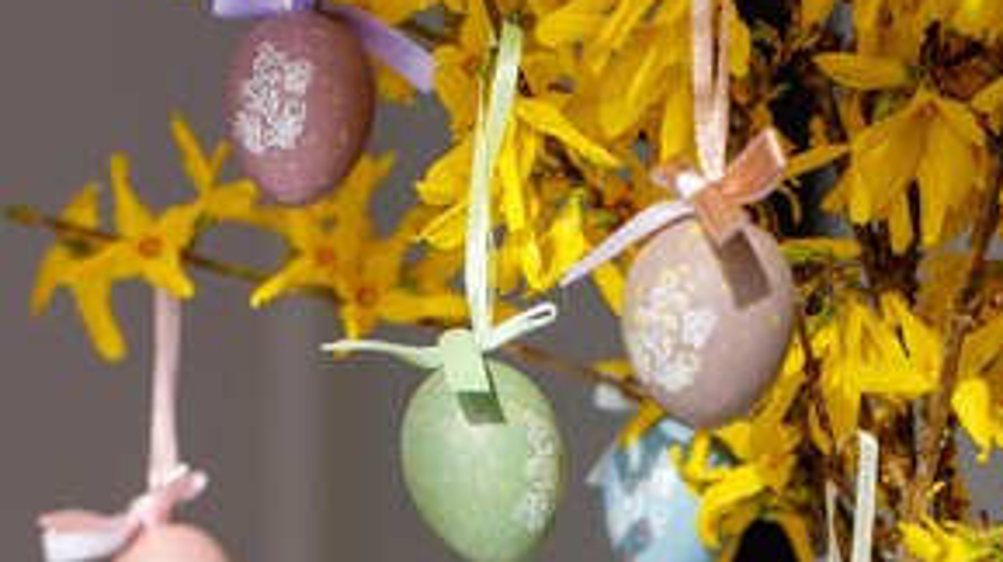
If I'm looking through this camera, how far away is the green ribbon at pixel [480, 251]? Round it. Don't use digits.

Eighty-five centimetres.

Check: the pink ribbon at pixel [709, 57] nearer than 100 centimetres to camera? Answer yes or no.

Yes.

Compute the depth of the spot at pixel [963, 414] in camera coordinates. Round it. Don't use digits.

Eighty-nine centimetres.

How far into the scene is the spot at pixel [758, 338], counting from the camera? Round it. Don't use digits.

Eighty-three centimetres.

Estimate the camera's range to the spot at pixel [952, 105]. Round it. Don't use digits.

Eighty-eight centimetres.

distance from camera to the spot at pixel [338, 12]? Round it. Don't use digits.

Ninety-two centimetres.

